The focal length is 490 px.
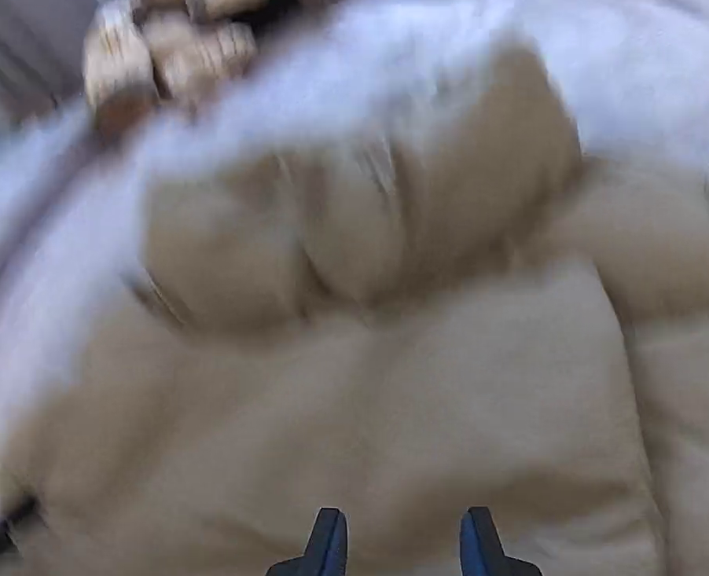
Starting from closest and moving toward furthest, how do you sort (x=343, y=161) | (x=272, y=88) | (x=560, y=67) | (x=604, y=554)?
(x=604, y=554)
(x=343, y=161)
(x=560, y=67)
(x=272, y=88)

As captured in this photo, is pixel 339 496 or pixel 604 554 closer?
pixel 604 554

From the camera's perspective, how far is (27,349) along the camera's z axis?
14.52 inches

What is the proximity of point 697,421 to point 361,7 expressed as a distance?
0.57 meters

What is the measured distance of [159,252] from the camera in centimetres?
23.9

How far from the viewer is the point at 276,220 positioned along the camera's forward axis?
0.22 m

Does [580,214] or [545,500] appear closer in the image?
[545,500]

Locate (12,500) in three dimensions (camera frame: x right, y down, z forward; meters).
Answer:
(-0.206, 0.106, 0.213)

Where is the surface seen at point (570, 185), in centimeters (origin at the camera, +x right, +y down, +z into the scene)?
(8.5, -4.6, 18.3)

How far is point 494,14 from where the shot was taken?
0.40 meters

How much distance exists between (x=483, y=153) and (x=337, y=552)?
0.498 feet

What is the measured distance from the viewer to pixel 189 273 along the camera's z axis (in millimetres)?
228

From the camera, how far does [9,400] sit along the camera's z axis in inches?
13.14

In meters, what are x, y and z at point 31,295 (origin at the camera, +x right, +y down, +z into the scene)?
(-0.344, -0.014, 0.437)

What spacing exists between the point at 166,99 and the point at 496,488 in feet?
2.04

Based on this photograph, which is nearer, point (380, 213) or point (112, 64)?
point (380, 213)

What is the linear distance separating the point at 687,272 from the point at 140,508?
0.813 feet

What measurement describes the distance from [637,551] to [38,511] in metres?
0.28

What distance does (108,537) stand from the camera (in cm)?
17.6

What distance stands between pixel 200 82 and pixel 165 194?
14.18 inches

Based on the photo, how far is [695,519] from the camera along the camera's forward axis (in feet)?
0.37

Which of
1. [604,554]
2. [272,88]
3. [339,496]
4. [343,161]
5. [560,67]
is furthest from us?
[272,88]

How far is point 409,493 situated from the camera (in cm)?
14.3
